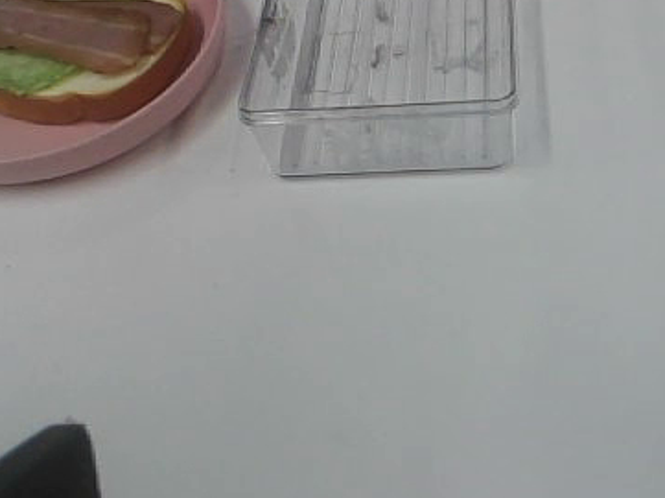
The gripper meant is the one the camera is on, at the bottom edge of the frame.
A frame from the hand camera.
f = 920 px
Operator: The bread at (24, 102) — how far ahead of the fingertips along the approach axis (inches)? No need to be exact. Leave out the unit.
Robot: 15
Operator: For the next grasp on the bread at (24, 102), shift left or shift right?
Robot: left
